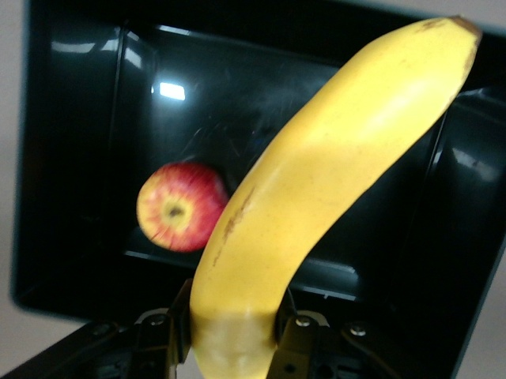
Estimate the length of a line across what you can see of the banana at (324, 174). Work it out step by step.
Real size: about 16.1 cm
Opposite edges: (197, 363), (429, 19)
Size in pixels = sqrt((429 - 197)^2 + (363 - 19)^2) = 415 px
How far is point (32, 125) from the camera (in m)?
0.20
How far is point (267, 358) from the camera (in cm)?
13.3
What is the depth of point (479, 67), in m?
0.22
